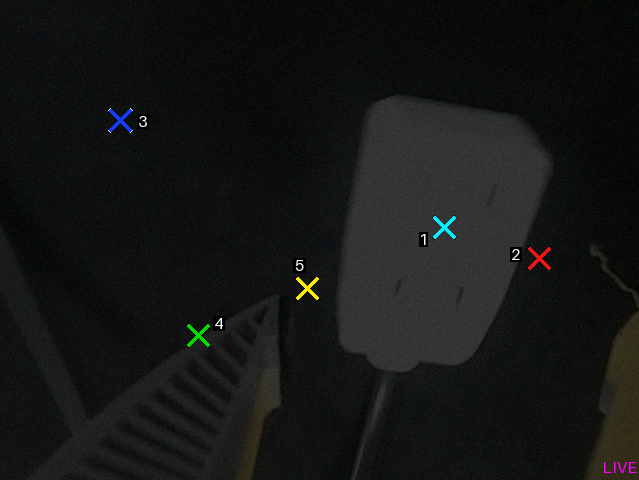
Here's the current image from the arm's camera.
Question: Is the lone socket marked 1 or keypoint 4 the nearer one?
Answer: the lone socket marked 1

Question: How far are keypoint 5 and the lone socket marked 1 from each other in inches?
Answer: approximately 1.6 inches

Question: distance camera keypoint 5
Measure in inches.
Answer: approximately 6.1 inches

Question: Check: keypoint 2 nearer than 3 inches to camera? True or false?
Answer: false

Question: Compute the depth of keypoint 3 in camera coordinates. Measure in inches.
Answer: approximately 5.3 inches

